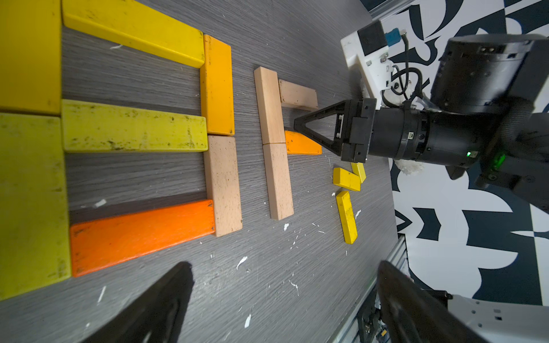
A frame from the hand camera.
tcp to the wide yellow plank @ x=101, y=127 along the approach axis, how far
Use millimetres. 61 millimetres
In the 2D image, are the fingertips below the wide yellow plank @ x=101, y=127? yes
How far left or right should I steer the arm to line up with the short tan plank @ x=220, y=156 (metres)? left by 0.057 metres
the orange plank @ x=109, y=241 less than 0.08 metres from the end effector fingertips no
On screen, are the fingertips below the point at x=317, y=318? no
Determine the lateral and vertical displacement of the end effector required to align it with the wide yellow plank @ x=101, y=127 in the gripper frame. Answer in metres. left by 0.117 metres, then up by 0.052 metres
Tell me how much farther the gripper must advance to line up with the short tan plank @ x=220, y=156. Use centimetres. 10.8 centimetres
